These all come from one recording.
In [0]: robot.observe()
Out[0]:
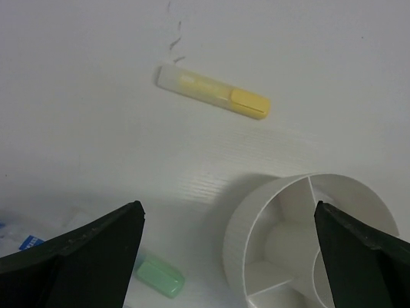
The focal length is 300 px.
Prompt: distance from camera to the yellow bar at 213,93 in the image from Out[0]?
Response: 0.309 metres.

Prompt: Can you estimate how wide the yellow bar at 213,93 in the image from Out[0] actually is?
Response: 0.026 metres.

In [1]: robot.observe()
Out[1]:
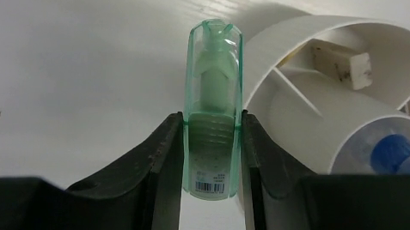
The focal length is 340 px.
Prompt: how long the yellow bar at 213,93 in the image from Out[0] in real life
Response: 0.120 metres.

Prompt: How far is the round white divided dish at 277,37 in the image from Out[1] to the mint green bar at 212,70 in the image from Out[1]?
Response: 0.076 metres.

